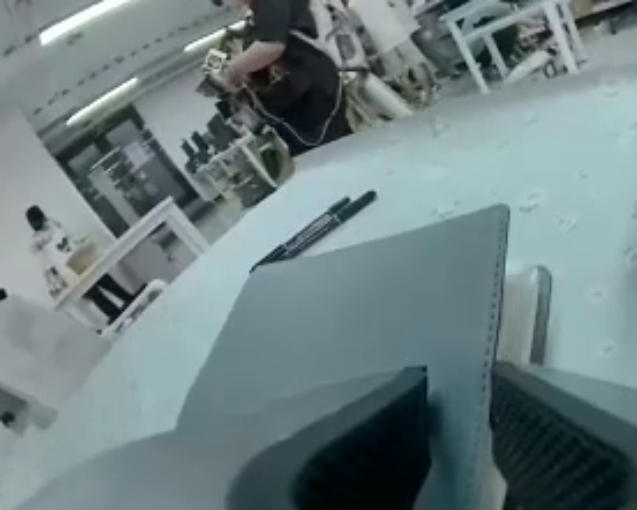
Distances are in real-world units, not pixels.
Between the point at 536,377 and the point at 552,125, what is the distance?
242 millimetres

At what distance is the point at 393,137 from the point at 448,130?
0.09 m

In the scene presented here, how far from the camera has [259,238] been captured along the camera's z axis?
0.51m

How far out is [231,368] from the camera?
19.7cm

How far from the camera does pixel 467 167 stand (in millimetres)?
278

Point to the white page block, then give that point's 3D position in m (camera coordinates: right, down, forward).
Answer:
(529, 308), at (0.090, 0.027, 0.135)

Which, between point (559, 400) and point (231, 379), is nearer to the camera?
point (559, 400)

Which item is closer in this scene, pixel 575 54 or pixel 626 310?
pixel 626 310

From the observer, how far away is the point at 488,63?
270.4 cm

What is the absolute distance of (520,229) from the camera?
0.601 ft

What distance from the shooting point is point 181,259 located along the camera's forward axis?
4.29m

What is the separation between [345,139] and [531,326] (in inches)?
17.80

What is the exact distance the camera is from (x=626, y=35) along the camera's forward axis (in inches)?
66.41

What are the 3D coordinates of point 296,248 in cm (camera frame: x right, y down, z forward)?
(-2.3, -0.7, 38.2)

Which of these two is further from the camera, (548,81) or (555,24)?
(555,24)

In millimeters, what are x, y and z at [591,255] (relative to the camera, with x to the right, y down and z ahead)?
(130, 5, 135)

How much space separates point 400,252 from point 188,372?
0.27 m

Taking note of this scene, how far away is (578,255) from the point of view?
0.14 m
